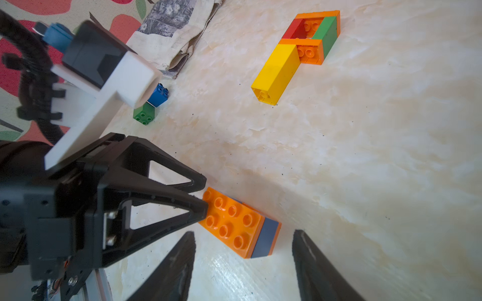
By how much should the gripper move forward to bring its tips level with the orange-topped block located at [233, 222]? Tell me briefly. Close to 3.6 centimetres.
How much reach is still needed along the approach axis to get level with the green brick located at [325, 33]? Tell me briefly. The green brick located at [325, 33] is 19.5 centimetres ahead.
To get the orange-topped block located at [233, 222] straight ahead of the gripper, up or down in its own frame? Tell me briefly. You'd move down.
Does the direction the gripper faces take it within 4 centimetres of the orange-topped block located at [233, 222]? yes
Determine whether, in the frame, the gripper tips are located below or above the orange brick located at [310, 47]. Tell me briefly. The gripper tips appear below the orange brick located at [310, 47] in the frame.
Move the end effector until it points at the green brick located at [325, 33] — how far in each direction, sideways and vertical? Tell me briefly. Move 10.6 centimetres right and 11.1 centimetres up.
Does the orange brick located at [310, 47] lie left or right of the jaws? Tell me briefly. From what I can see, right.
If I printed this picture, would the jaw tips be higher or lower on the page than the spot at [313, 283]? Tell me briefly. In the picture, the jaw tips appear higher than the spot at [313, 283].
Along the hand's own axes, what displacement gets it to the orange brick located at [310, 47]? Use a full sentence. It's 9.0 centimetres right, 9.7 centimetres up and 19.8 centimetres forward in the gripper's frame.
